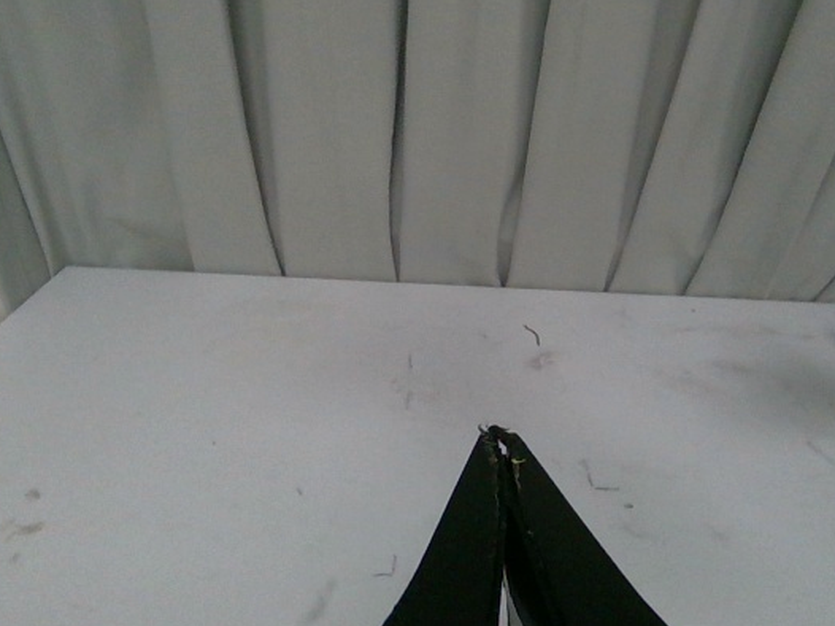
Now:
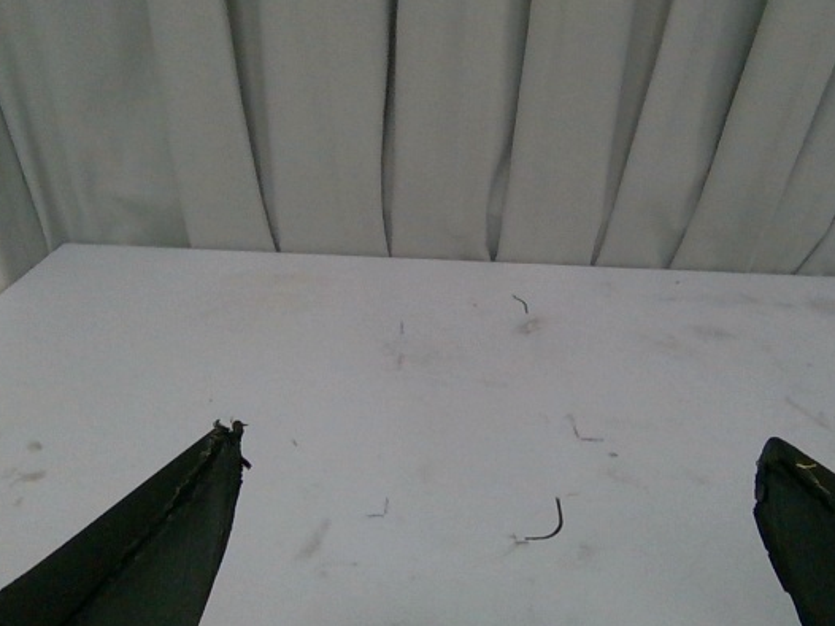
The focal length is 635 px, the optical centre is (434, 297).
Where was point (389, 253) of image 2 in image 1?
[397, 278]
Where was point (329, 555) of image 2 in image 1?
[334, 620]
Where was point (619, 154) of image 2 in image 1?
[636, 181]
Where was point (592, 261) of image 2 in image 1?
[606, 287]
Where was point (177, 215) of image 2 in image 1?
[180, 237]
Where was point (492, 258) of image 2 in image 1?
[503, 283]
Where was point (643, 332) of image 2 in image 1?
[659, 366]
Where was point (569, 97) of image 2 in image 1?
[584, 124]
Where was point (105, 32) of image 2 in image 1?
[105, 55]
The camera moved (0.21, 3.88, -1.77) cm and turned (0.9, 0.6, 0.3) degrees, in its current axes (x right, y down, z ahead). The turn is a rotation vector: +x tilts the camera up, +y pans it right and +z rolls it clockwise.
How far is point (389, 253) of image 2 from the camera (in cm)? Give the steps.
Match in image 1: (397, 278)
Lens distortion: small
Corrected for the turn = (397, 278) rotated by (-0.9, -0.6, -0.3) degrees = (390, 288)
Shift in y = 288 - 253 = 35 px
Pixels from centre = 288 - 297 = -9 px
Depth = (focal length * move down - pixels from centre * move ahead) / shift = (635 * 3.88 - (-9) * (-1.77)) / 35 = (2463.8 - 15.93) / 35 = 2447.87 / 35 = 69.9 cm
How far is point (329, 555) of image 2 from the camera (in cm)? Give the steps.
Match in image 1: (334, 620)
Lens distortion: small
Corrected for the turn = (334, 620) rotated by (-0.9, -0.6, -0.3) degrees = (328, 634)
Shift in y = 634 - 555 = 79 px
Pixels from centre = 634 - 297 = 337 px
Depth = (focal length * move down - pixels from centre * move ahead) / shift = (635 * 3.88 - 337 * (-1.77)) / 79 = (2463.8 - (-596.49)) / 79 = 3060.29 / 79 = 38.7 cm
